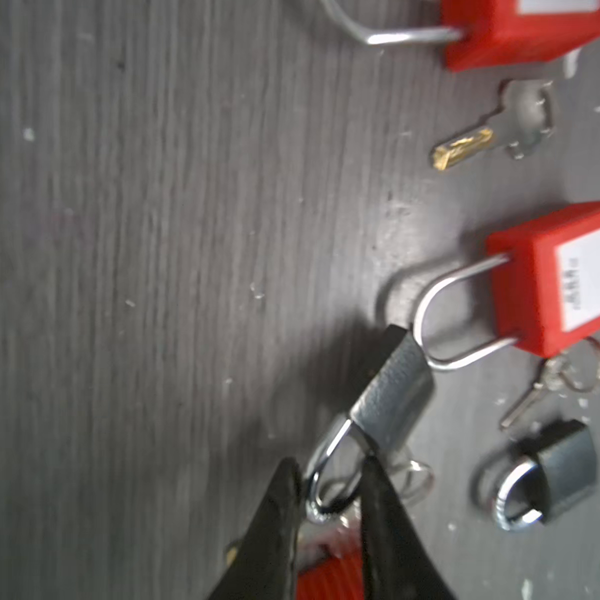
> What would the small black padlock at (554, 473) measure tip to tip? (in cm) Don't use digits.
Five centimetres
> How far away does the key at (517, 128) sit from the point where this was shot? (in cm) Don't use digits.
Twelve centimetres
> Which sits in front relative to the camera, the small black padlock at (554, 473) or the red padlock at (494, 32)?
The red padlock
